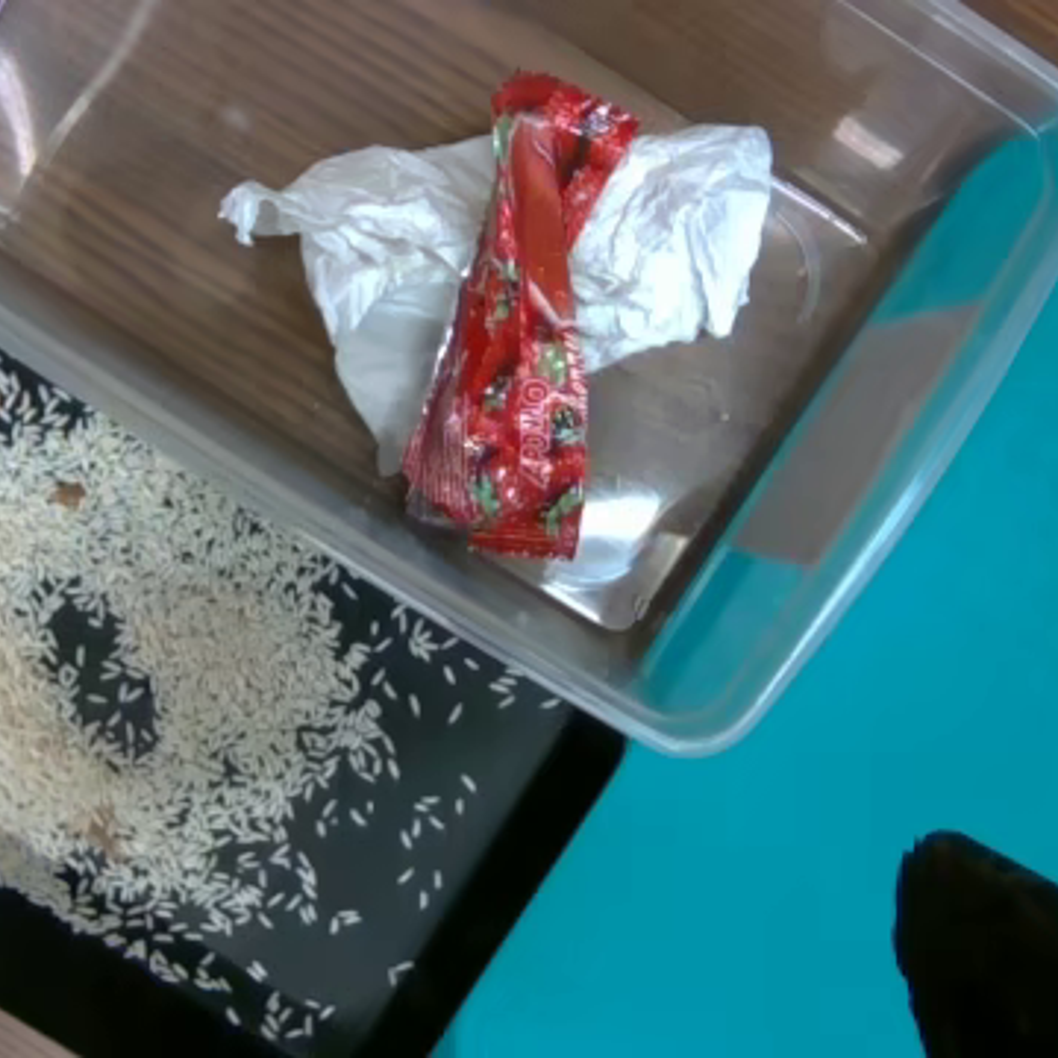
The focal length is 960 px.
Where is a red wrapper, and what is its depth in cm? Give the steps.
Position in the image: (498, 442)
Edge pixels: (484, 547), (551, 76)
Span in the image = sqrt((551 - 484)^2 + (547 - 76)^2) = 476 px
Physical span ≈ 13.3 cm
Distance from the camera = focal length * physical span / span in the image = 960 * 13.3 / 476 = 26.8 cm
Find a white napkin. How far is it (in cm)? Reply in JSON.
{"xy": [380, 210], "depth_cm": 26.0}
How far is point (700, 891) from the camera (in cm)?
32.4
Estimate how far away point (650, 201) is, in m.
0.27
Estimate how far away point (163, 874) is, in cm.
32.3
